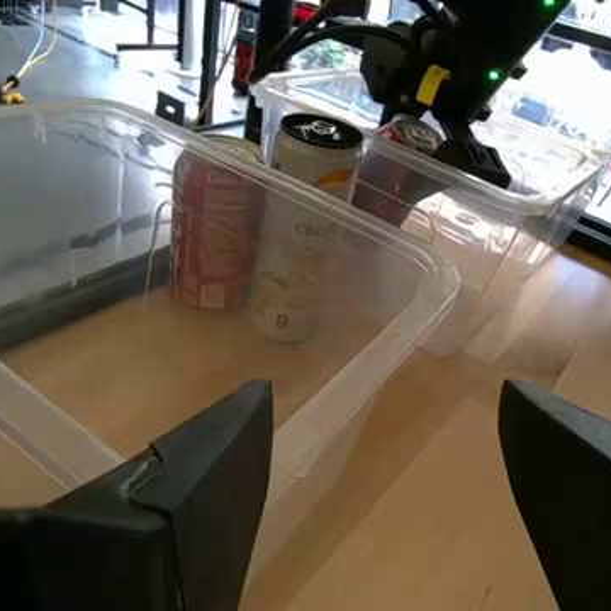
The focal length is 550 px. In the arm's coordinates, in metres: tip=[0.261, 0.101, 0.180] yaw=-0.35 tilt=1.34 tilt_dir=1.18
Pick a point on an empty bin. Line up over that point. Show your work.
Empty bin: at (33, 274)
Spot straight below the gripper: below the picture
Error right in the picture ≈ -0.179 m
Error up in the picture ≈ 0.232 m
Picture right, in the arm's axes = (cos(yaw), sin(yaw)) = (cos(-0.35), sin(-0.35)) = (0.939, -0.343)
Picture up, in the arm's axes = (-sin(yaw), cos(yaw)) = (0.343, 0.939)
Move = error right · picture right + error up · picture up = -0.179 · (0.939, -0.343) + 0.232 · (0.343, 0.939) = (-0.089, 0.279) m
New position = tip + move = (0.261, 0.101) + (-0.089, 0.279) = (0.172, 0.380) m
Length of the move = √((-0.089)² + 0.279²) = 0.293 m
Lined up to begin with (within 0.02 m)? 0.293 ≥ 0.02, so no
